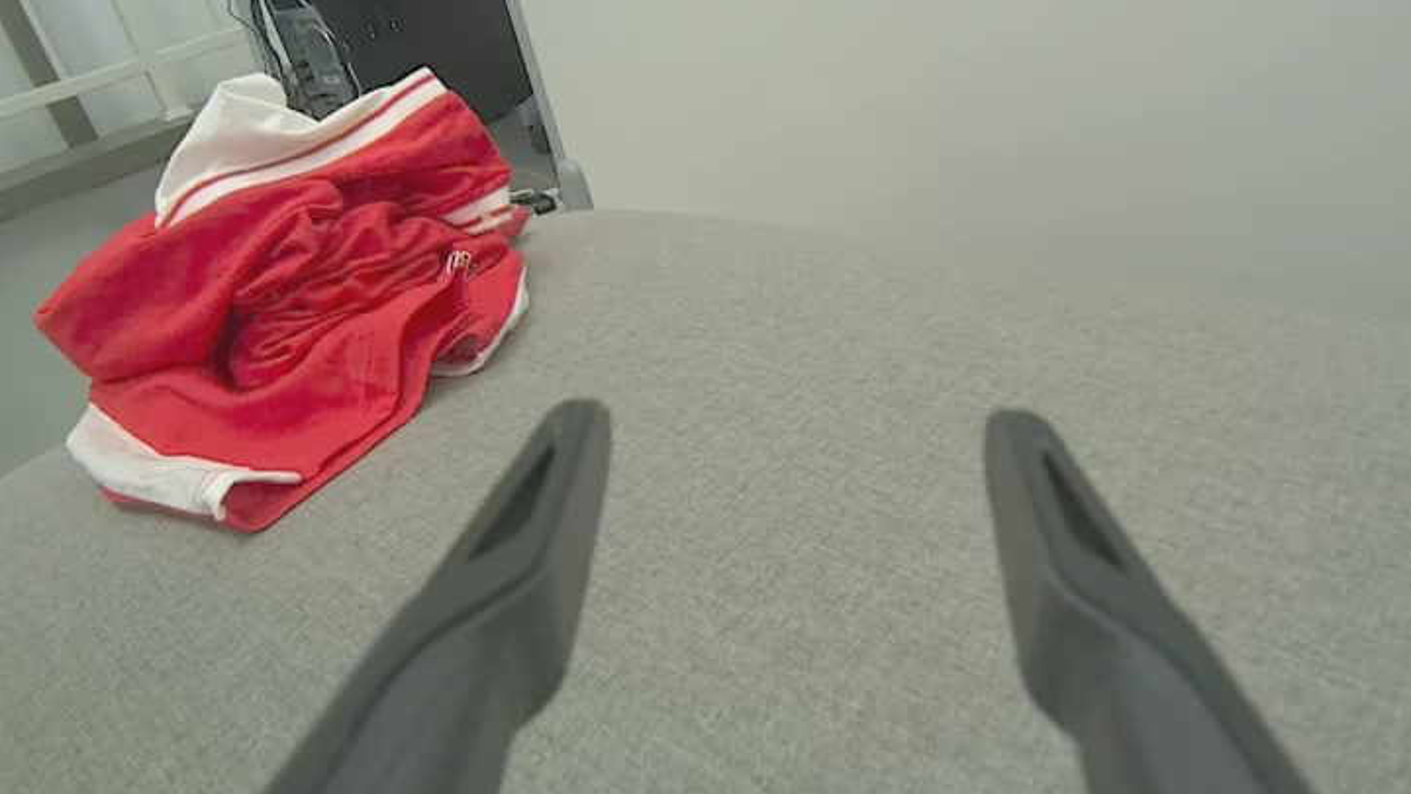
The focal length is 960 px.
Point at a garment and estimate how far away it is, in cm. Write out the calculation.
Position in the image: (312, 281)
Endpoints: (69, 436), (481, 127)
Size in the image = √((481 - 69)² + (436 - 127)²) = 515 px
Physical size ≈ 22.5 cm
Distance from the camera = focal length · physical size / size in the image = 960 · 22.5 / 515 = 41.9 cm
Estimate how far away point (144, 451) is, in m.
0.39
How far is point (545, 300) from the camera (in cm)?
46.7
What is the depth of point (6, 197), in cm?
233.8
